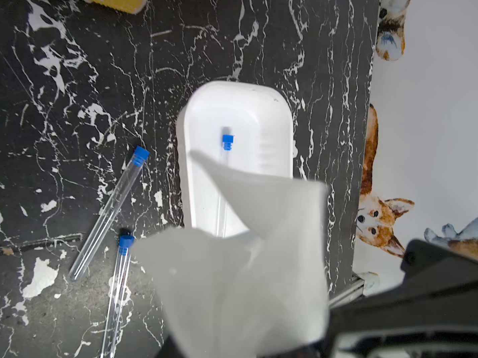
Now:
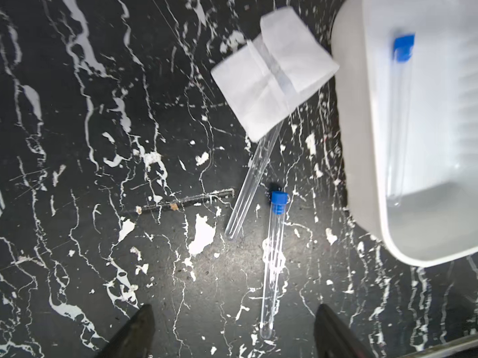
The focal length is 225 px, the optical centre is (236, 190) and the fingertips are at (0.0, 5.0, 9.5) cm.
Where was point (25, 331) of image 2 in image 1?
out of view
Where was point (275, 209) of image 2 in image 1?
[122, 251]
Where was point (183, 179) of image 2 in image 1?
[23, 224]
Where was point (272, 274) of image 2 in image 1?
[116, 307]
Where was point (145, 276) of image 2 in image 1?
out of view
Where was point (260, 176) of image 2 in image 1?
[110, 222]
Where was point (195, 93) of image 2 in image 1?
[47, 147]
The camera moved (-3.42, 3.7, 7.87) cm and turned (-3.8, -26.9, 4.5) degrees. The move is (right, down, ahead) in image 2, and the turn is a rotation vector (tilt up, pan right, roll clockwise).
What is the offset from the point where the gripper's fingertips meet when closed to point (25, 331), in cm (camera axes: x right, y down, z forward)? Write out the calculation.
Same point in image 1: out of view, so can't triangulate
Depth ~ 22.2 cm
Right of the camera ~ -20.9 cm
Down from the camera ~ 13.1 cm
From the fingertips = (right, down, depth) - fingertips = (-20.9, 13.1, 22.2) - (0.0, 5.0, 9.5) = (-20.9, 8.1, 12.7) cm
Is that point where the fingertips would close? no
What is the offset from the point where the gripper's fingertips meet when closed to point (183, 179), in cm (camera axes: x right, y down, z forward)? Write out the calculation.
Same point in image 1: (23, 224)
Lens distortion: small, but non-square pixels can throw off triangulation
Depth ~ 21.9 cm
Right of the camera = (x - centre x) * depth / focal length = (183 - 236) * 21.9 / 225 = -5.2 cm
Down from the camera = (y - centre y) * depth / focal length = (179 - 190) * 21.9 / 225 = -1.1 cm
From the fingertips = (right, down, depth) - fingertips = (-5.2, -1.1, 21.9) - (0.0, 5.0, 9.5) = (-5.2, -6.1, 12.4) cm
Is that point where the fingertips would close? no
